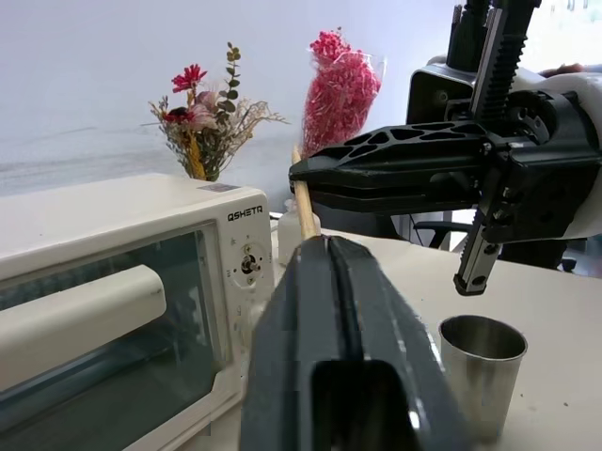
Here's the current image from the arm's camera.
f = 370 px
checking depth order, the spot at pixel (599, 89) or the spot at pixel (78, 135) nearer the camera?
spot at pixel (599, 89)
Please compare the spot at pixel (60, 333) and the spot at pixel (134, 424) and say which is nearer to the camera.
spot at pixel (60, 333)
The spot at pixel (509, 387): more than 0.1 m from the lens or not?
Yes.
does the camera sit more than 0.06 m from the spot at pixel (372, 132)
Yes.
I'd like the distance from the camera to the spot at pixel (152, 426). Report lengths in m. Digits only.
0.269
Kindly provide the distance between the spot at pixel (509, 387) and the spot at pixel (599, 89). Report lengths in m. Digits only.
0.237
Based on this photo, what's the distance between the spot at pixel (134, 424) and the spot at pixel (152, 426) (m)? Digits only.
0.013
